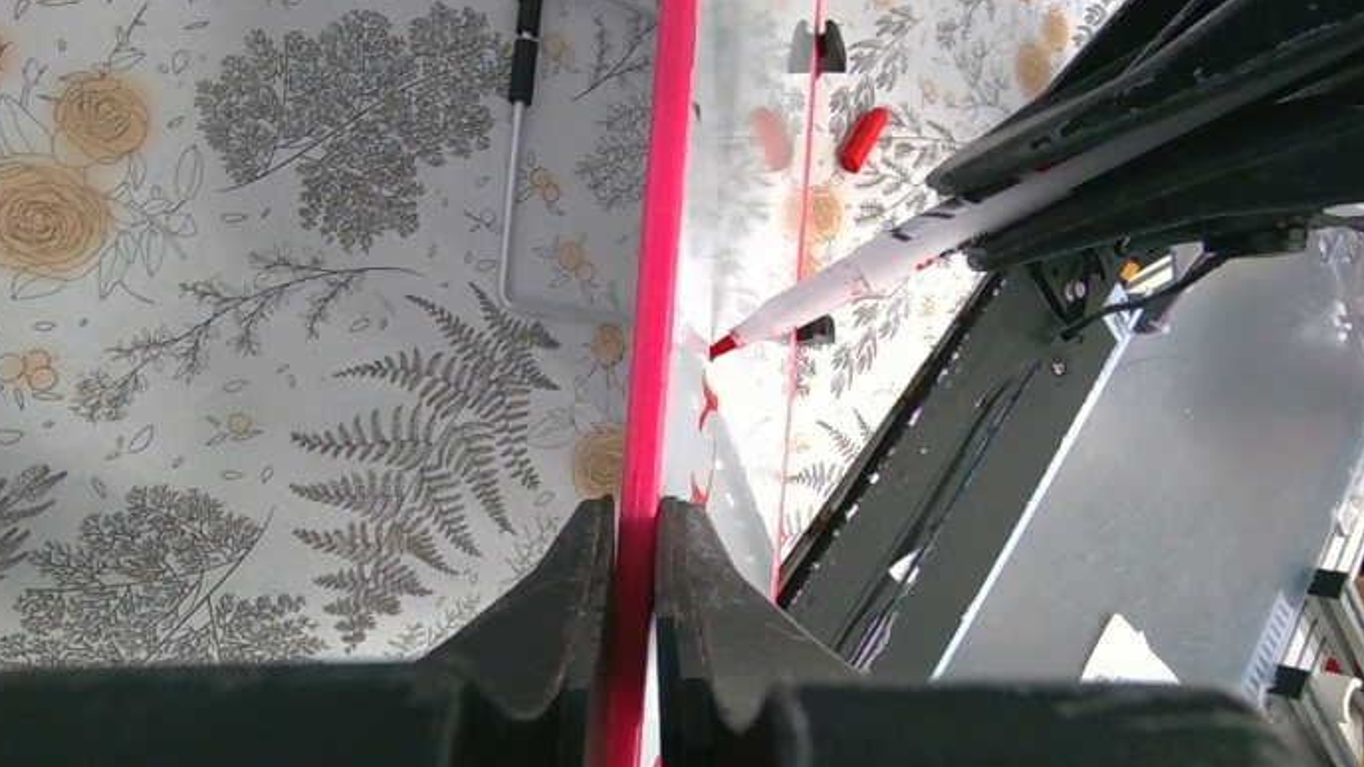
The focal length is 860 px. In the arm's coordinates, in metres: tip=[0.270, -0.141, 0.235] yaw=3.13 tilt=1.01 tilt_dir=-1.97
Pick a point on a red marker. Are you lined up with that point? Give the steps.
Red marker: pixel (867, 129)
Where the gripper would land, going straight down: (363, 476)
Offset right in the image ≈ 0.266 m
Offset up in the image ≈ 0.189 m
Image right, in the arm's axes = (cos(yaw), sin(yaw)) = (cos(3.13), sin(3.13)) = (-1.000, 0.012)
Image up, in the arm's axes = (-sin(yaw), cos(yaw)) = (-0.012, -1.000)
Move = offset right * image right + offset up * image up = 0.266 * (-1.000, 0.012) + 0.189 * (-0.012, -1.000) = (-0.268, -0.186) m
Target = tip + move = (0.270, -0.141) + (-0.268, -0.186) = (0.002, -0.327) m
Length of the move = sqrt((-0.268)^2 + (-0.186)^2) = 0.326 m
Lined up (within 0.02 m)? 0.326 >= 0.02, so no
